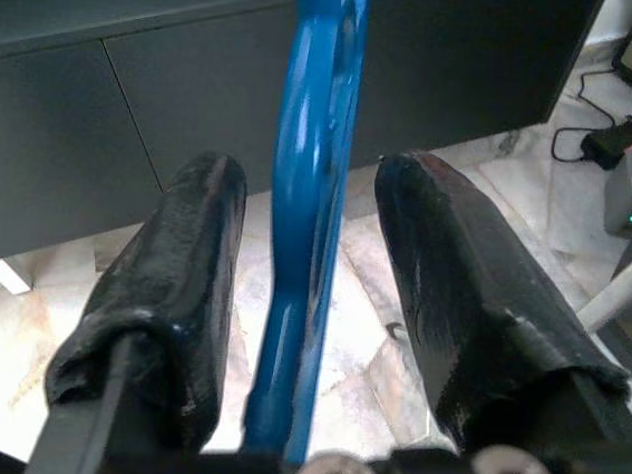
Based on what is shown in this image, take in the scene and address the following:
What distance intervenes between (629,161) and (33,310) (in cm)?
122.2

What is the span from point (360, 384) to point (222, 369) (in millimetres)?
722

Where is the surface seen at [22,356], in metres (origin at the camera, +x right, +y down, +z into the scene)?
(-0.519, 0.211, 0.783)

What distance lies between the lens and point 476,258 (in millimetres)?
61

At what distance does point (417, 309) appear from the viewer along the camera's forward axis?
0.247ft

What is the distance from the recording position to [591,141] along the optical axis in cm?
114.4

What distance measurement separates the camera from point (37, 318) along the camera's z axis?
0.816m

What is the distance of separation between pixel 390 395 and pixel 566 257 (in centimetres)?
48.9

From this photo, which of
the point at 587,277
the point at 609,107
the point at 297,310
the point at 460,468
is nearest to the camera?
the point at 460,468

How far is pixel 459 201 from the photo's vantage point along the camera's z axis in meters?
0.071

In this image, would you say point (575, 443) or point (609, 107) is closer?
point (575, 443)

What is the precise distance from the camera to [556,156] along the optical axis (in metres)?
1.142

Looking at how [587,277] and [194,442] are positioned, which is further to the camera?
[587,277]

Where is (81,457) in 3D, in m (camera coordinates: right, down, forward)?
(-0.030, 0.028, 0.057)

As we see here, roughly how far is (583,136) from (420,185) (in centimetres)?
133.2

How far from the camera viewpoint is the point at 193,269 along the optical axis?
0.197 ft

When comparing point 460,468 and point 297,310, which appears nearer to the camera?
point 460,468

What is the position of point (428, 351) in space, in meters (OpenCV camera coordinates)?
(0.018, 0.018, 0.071)

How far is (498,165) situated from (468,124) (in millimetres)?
267

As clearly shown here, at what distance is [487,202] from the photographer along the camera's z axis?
7.3 centimetres

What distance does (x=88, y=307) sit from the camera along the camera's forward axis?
2.37 inches

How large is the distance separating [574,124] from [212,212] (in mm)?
1388

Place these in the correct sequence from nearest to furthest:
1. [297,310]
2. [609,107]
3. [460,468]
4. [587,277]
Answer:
1. [460,468]
2. [297,310]
3. [587,277]
4. [609,107]
